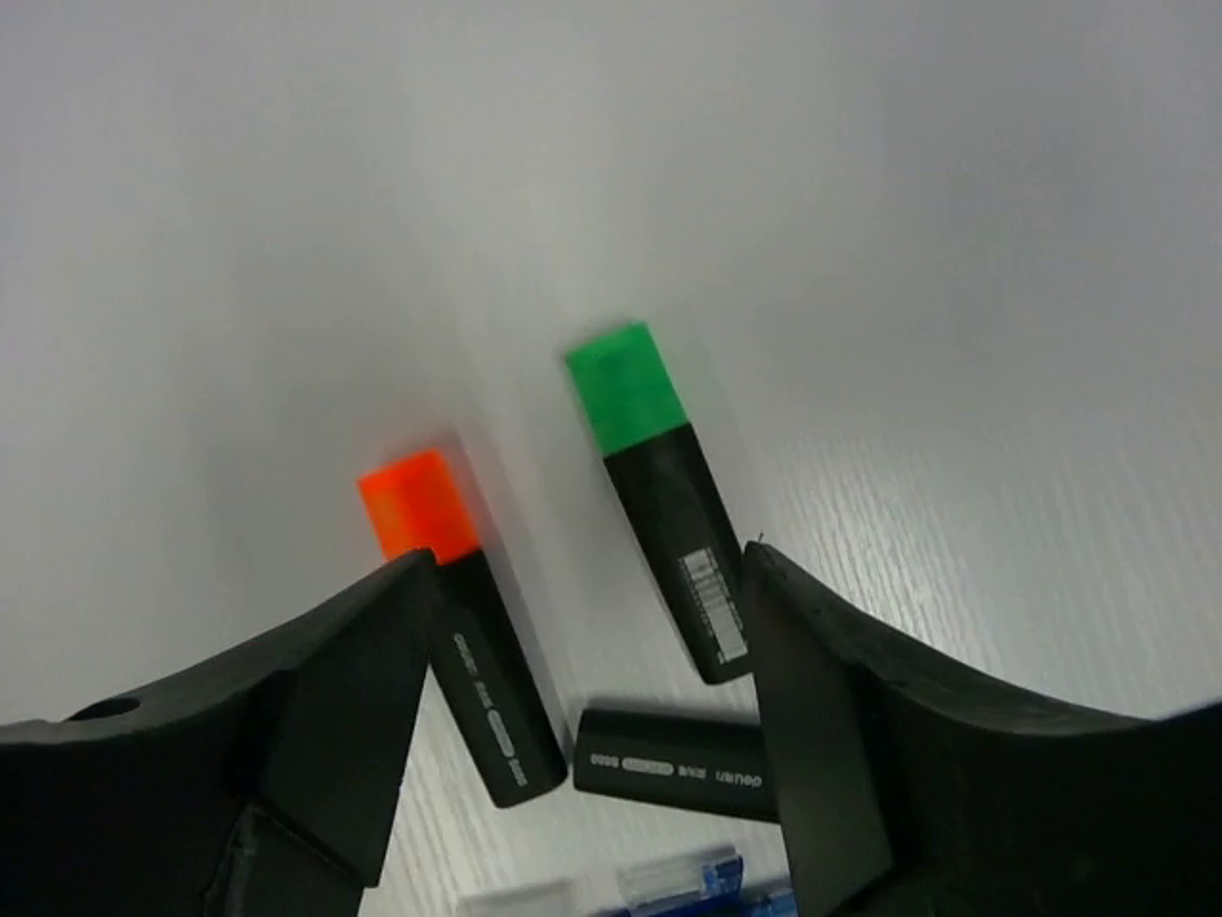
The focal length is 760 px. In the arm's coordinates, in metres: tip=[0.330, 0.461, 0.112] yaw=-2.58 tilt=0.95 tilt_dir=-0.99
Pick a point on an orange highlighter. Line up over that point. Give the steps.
Orange highlighter: pixel (413, 501)
Spot straight below the gripper: (605, 548)
Gap right in the image ≈ -0.054 m
Gap up in the image ≈ 0.014 m
Image right, in the arm's axes = (cos(yaw), sin(yaw)) = (cos(-2.58), sin(-2.58)) = (-0.846, -0.533)
Image up, in the arm's axes = (-sin(yaw), cos(yaw)) = (0.533, -0.846)
Move = gap right * image right + gap up * image up = -0.054 * (-0.846, -0.533) + 0.014 * (0.533, -0.846) = (0.053, 0.017) m
New position = tip + move = (0.330, 0.461) + (0.053, 0.017) = (0.383, 0.478) m
Distance to move = sqrt(0.053^2 + 0.017^2) = 0.056 m
Lined up before moving (within 0.02 m)? 0.056 >= 0.02, so no
